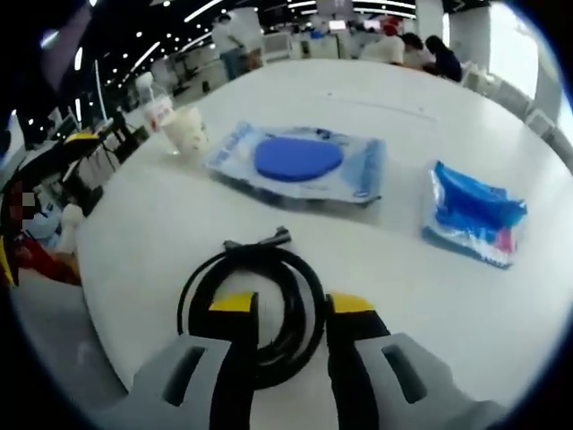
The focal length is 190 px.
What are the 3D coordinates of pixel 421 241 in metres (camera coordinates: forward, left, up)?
(0.133, -0.111, -0.025)

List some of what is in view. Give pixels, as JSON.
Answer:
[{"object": "black cable", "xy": [294, 305]}]

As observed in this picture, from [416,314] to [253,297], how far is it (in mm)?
114

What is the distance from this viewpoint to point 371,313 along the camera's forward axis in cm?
7.9

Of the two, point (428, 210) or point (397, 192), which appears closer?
point (428, 210)

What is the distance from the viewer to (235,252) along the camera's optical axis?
0.14 m

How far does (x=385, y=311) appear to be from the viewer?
0.355 feet

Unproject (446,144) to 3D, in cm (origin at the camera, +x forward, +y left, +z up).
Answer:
(20.1, -23.6, 10.1)

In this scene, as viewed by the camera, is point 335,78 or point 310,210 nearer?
point 310,210

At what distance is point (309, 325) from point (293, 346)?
1.9 cm

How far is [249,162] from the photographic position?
228 mm

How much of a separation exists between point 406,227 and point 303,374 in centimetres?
14.2

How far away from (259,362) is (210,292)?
0.07m

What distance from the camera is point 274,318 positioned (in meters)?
0.12

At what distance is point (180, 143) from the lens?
0.806 ft

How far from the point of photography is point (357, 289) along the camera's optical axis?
12.3 cm

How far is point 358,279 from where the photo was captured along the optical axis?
0.13 meters

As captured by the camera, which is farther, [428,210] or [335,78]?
[335,78]
